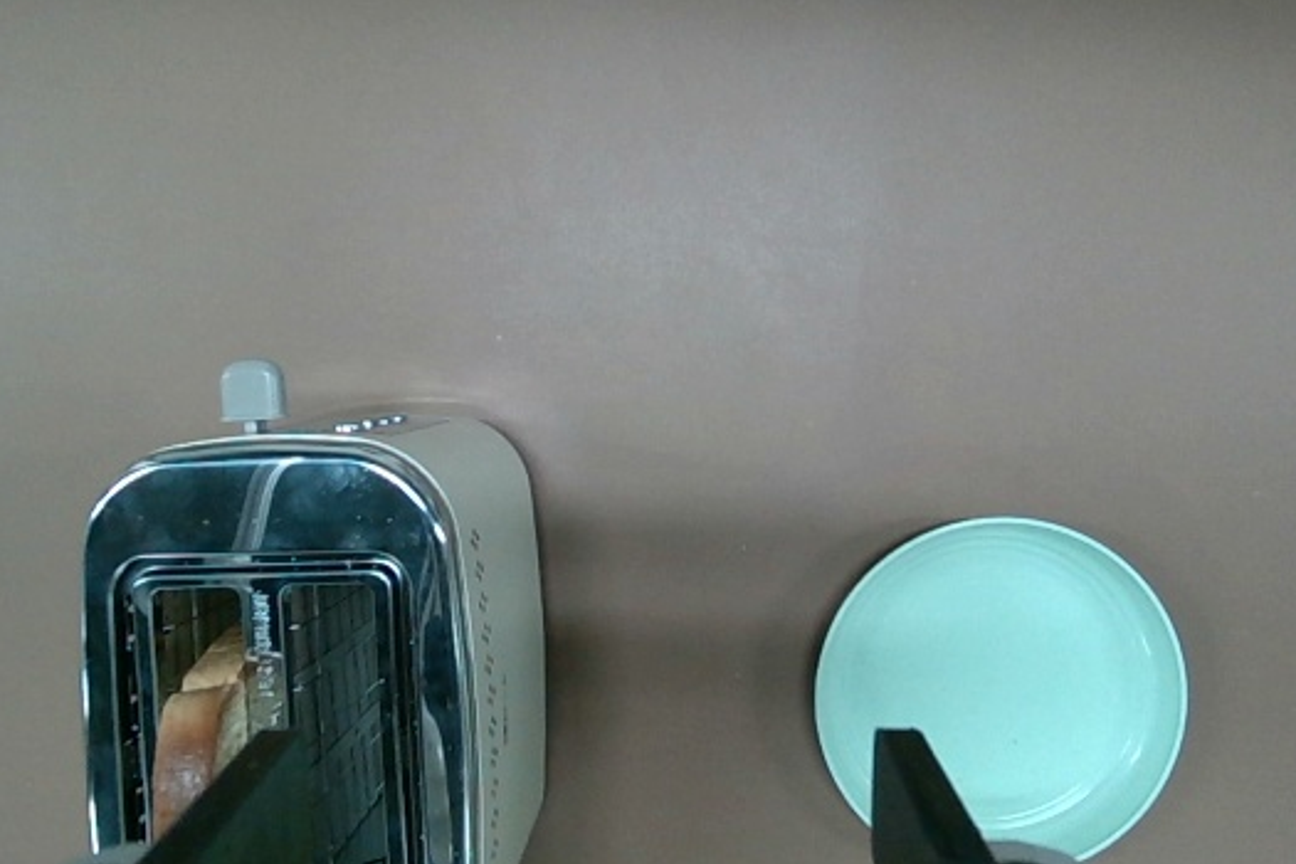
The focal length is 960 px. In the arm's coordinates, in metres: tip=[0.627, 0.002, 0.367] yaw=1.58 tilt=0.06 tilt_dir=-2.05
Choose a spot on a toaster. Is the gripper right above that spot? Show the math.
Toaster: pixel (359, 546)
Going straight down, the gripper lands at: (676, 457)
Error right in the picture ≈ -0.114 m
Error up in the picture ≈ -0.008 m
Picture right, in the arm's axes = (cos(yaw), sin(yaw)) = (cos(1.58), sin(1.58)) = (-0.009, 1.000)
Picture up, in the arm's axes = (-sin(yaw), cos(yaw)) = (-1.000, -0.009)
Move = error right · picture right + error up · picture up = -0.114 · (-0.009, 1.000) + (-0.008) · (-1.000, -0.009) = (0.009, -0.114) m
Target = tip + move = (0.627, 0.002) + (0.009, -0.114) = (0.636, -0.112) m
Distance to move = √(0.009² + (-0.114)²) = 0.114 m
Lined up (within 0.02 m)? 0.114 ≥ 0.02, so no
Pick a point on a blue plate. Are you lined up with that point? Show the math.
Blue plate: pixel (1001, 635)
Going straight down, the gripper lands at: (676, 457)
Error right in the picture ≈ 0.179 m
Error up in the picture ≈ -0.101 m
Picture right, in the arm's axes = (cos(yaw), sin(yaw)) = (cos(1.58), sin(1.58)) = (-0.009, 1.000)
Picture up, in the arm's axes = (-sin(yaw), cos(yaw)) = (-1.000, -0.009)
Move = error right · picture right + error up · picture up = 0.179 · (-0.009, 1.000) + (-0.101) · (-1.000, -0.009) = (0.099, 0.180) m
Target = tip + move = (0.627, 0.002) + (0.099, 0.180) = (0.726, 0.182) m
Distance to move = √(0.099² + 0.180²) = 0.205 m
Lined up (within 0.02 m)? 0.205 ≥ 0.02, so no
